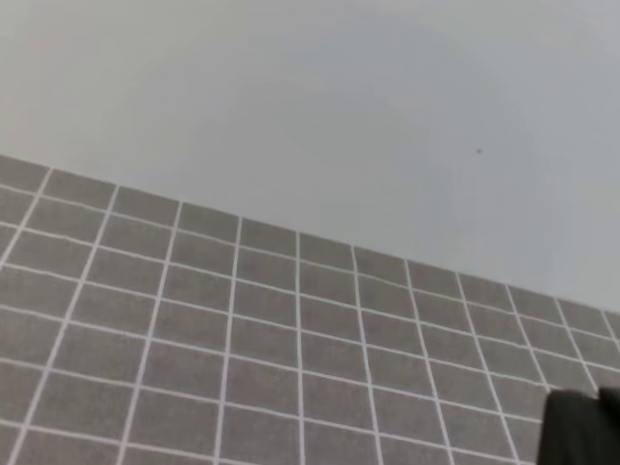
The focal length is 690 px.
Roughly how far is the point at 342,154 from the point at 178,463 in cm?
28.0

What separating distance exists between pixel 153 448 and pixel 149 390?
4.0cm

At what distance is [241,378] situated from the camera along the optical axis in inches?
17.06

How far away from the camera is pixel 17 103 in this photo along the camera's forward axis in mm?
510

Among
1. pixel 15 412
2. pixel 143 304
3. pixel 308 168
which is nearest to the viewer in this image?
pixel 15 412

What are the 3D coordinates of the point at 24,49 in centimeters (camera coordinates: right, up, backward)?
(-19.7, 12.6, -48.8)

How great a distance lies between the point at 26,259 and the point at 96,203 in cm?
8.8

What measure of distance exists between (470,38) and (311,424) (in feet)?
0.965

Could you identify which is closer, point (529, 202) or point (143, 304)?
point (143, 304)

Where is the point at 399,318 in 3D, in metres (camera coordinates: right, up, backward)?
(0.071, -0.069, -0.549)

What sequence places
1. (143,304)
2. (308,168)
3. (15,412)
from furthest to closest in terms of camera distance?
(308,168), (143,304), (15,412)

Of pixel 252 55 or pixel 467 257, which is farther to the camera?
pixel 467 257

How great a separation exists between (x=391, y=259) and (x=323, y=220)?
0.073 m

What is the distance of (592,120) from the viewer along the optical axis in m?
0.560

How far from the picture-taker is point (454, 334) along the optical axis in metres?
0.558

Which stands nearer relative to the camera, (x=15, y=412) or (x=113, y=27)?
(x=15, y=412)

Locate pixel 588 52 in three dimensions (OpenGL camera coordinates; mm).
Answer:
(207, 133, -525)

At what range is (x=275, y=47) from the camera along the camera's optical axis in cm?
49.9

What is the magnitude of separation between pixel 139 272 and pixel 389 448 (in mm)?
205

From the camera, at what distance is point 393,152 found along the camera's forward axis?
1.827 feet

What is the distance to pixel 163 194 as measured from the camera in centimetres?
56.4

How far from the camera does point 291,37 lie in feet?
1.626

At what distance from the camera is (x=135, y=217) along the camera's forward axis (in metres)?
0.530
